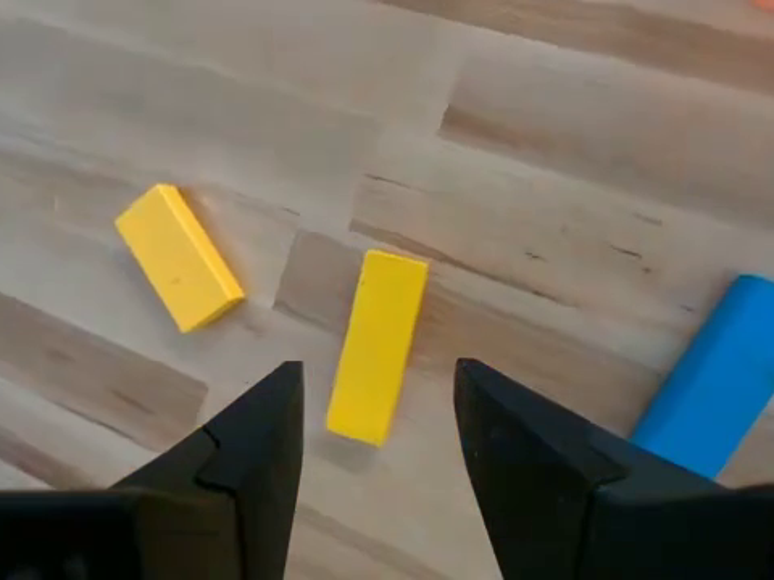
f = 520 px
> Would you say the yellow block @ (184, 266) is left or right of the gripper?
Relative to the gripper, the yellow block @ (184, 266) is on the left.
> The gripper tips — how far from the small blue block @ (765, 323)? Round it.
The small blue block @ (765, 323) lies roughly 15cm from the fingertips.
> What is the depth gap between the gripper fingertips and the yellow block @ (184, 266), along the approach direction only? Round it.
The along-axis distance from the fingertips to the yellow block @ (184, 266) works out to 12cm.
